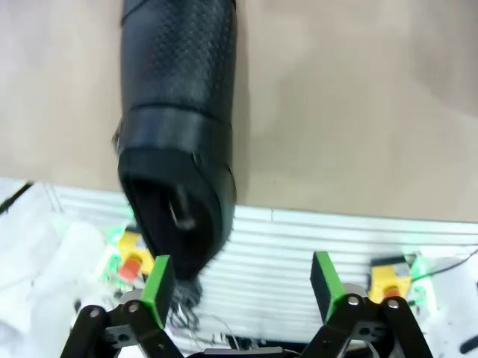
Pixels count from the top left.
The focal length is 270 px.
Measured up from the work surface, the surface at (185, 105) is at 7.1 cm.
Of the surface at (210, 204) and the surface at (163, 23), the surface at (163, 23) is lower.
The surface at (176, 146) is 8.6 cm above the work surface.
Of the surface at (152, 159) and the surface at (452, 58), the surface at (452, 58) is lower.
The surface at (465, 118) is 0.0 cm above the work surface.
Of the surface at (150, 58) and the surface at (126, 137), the surface at (150, 58) is lower.
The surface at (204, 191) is 8.9 cm above the work surface.
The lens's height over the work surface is 20.4 cm.
